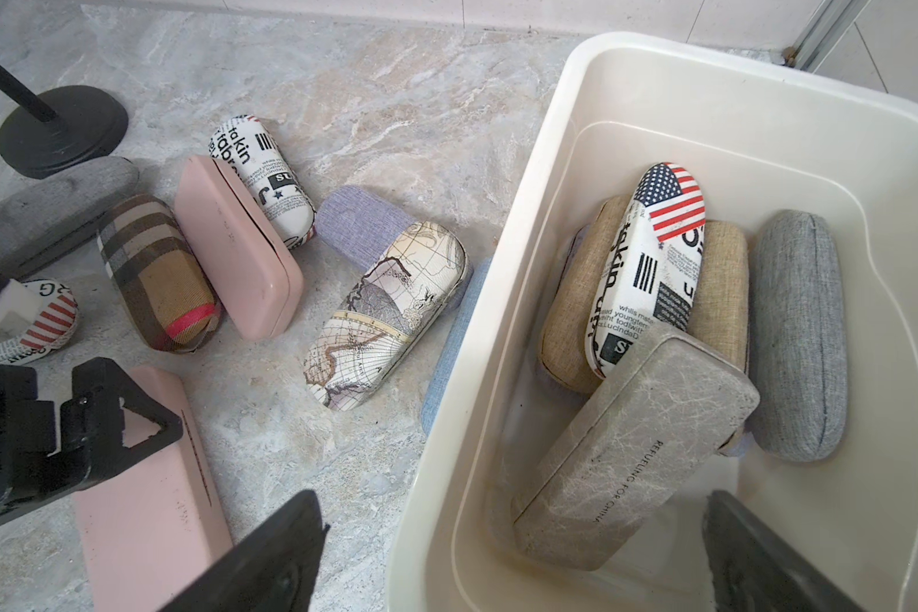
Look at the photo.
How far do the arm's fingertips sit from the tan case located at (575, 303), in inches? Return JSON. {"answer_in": 7.4}
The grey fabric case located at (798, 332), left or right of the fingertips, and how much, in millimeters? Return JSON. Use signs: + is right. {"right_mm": 177}
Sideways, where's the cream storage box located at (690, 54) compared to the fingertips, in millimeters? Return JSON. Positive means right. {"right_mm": 112}
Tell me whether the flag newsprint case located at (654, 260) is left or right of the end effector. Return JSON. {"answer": "right"}
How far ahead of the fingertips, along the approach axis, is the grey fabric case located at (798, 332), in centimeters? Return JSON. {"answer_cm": 14.0}
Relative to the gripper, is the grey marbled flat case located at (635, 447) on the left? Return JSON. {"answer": false}
